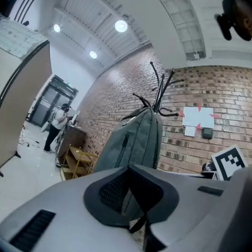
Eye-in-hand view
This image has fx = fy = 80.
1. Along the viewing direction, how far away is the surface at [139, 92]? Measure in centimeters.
121.7 centimeters.
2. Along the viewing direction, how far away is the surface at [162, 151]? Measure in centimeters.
65.8 centimeters.
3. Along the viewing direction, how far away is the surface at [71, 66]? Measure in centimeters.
308.1 centimeters.
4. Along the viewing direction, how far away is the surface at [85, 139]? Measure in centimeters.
170.3 centimeters.
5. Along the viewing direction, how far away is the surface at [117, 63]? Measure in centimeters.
300.5 centimeters.
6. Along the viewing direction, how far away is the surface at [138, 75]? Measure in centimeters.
146.6 centimeters.
